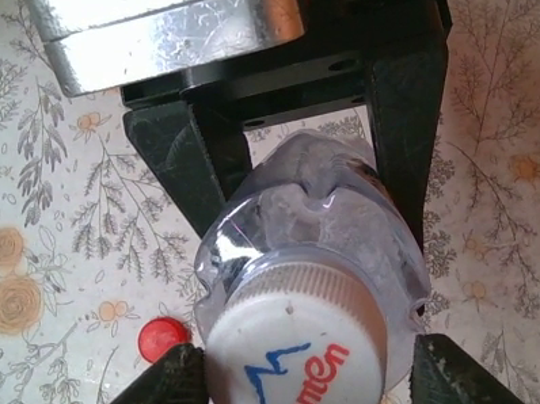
hey, quick one: if someone slid the red cap at (160, 335) over to the white cap at (296, 342), would it be getting closer to the camera or farther from it? Answer: closer
The labelled bottle is where the red cap at (160, 335) has to end up. Which way does it move, left or right? Answer: right
From the camera's view, does the red cap at (160, 335) sit to the right or to the left of the white cap at (296, 342)? Answer: left
If someone dragged the labelled bottle to the red cap at (160, 335), would that drag bring the object closer to the camera or farther from it? Answer: farther
Picture-wise, is the labelled bottle up or down from the white cap at (296, 342)? Answer: up
Judging by the image, which way, down or up, should the labelled bottle go to reach the red cap at (160, 335)? Answer: down
